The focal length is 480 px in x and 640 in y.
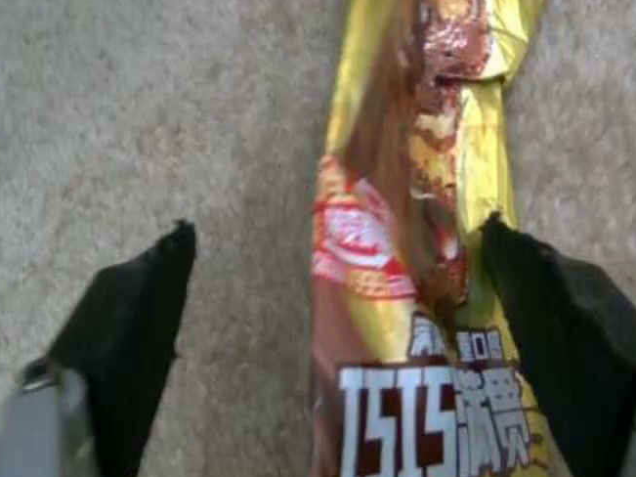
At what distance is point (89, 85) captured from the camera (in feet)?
0.599

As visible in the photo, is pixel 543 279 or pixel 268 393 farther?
pixel 268 393

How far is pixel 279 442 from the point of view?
132 mm

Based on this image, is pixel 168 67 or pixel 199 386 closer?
pixel 199 386

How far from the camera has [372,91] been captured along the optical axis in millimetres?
128

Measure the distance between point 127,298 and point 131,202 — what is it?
8.0 cm

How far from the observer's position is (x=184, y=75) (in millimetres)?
177

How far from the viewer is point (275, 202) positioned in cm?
15.5

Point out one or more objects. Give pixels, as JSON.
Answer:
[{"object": "gold wrapper", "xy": [420, 295]}]

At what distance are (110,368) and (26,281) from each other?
4.13 inches

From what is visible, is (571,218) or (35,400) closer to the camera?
(35,400)

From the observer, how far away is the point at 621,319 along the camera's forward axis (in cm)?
8.5

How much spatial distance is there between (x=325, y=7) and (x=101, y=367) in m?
0.130

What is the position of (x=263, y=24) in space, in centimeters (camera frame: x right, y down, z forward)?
(-2.0, -5.9, 17.7)

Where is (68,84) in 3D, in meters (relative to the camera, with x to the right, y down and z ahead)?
(-0.098, -0.045, 0.184)

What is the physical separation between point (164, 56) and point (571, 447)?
0.531 feet

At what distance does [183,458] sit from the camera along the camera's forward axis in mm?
135

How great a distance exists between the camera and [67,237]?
16.3cm
